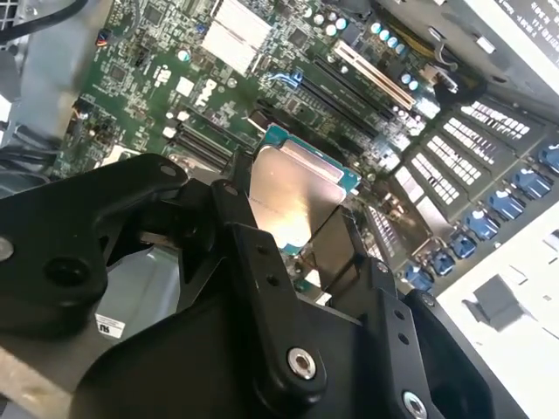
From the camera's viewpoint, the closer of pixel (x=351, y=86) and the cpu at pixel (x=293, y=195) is the cpu at pixel (x=293, y=195).
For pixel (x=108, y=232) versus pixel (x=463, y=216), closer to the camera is pixel (x=108, y=232).
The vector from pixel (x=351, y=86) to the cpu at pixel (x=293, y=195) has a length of 20 centimeters.
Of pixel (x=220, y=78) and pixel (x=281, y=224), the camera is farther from pixel (x=220, y=78).
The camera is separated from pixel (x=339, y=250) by 14 centimeters.
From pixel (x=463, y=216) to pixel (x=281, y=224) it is 16 centimeters.
